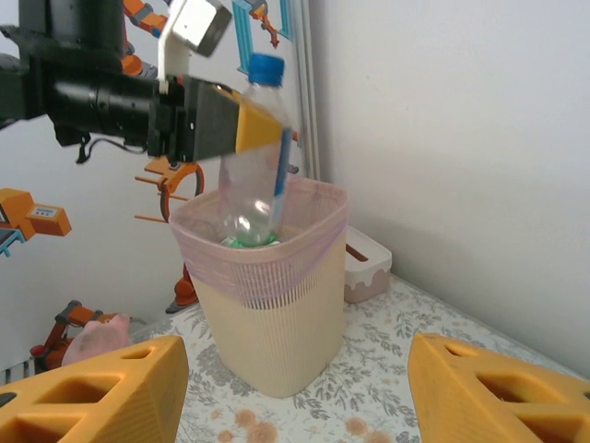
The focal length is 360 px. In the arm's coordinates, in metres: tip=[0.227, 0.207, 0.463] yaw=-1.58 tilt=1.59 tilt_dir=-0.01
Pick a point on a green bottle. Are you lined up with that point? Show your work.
Green bottle: at (245, 242)
Where the gripper would land if it went straight down: below the picture
Error right in the picture ≈ -0.073 m
Error up in the picture ≈ 0.326 m
Picture right, in the arm's axes = (cos(yaw), sin(yaw)) = (cos(-1.58), sin(-1.58)) = (-0.009, -1.000)
Picture up, in the arm's axes = (-sin(yaw), cos(yaw)) = (1.000, -0.009)
Move = error right · picture right + error up · picture up = -0.073 · (-0.009, -1.000) + 0.326 · (1.000, -0.009) = (0.327, 0.070) m
Target = tip + move = (0.227, 0.207) + (0.327, 0.070) = (0.554, 0.277) m
Length of the move = √(0.327² + 0.070²) = 0.334 m
Lined up (within 0.02 m)? 0.334 ≥ 0.02, so no
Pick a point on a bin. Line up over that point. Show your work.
Bin: at (266, 313)
Where the gripper would land if it went straight down: below the picture
Error right in the picture ≈ -0.060 m
Error up in the picture ≈ 0.332 m
Picture right, in the arm's axes = (cos(yaw), sin(yaw)) = (cos(-1.58), sin(-1.58)) = (-0.009, -1.000)
Picture up, in the arm's axes = (-sin(yaw), cos(yaw)) = (1.000, -0.009)
Move = error right · picture right + error up · picture up = -0.060 · (-0.009, -1.000) + 0.332 · (1.000, -0.009) = (0.333, 0.057) m
Target = tip + move = (0.227, 0.207) + (0.333, 0.057) = (0.560, 0.264) m
Length of the move = √(0.333² + 0.057²) = 0.338 m
Already lined up (within 0.02 m)? 0.338 ≥ 0.02, so no
